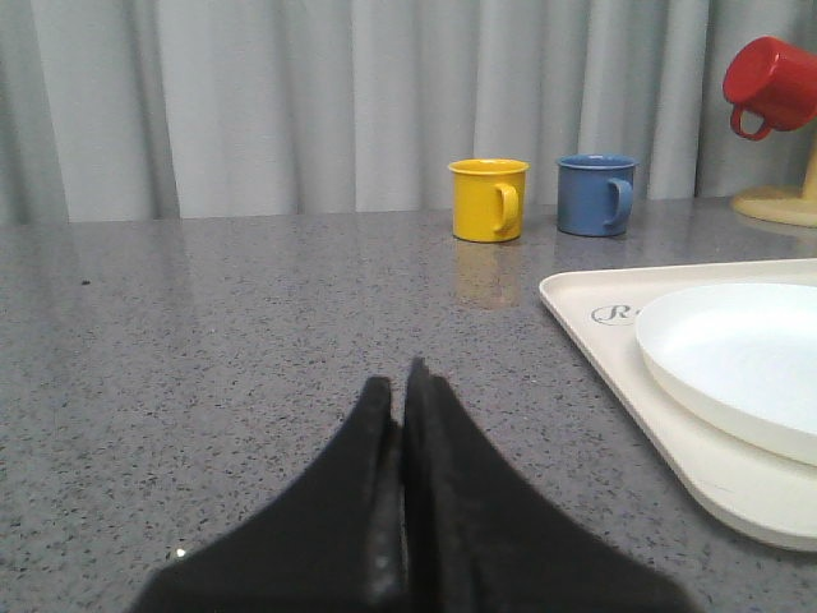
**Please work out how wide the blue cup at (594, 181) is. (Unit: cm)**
7.4 centimetres

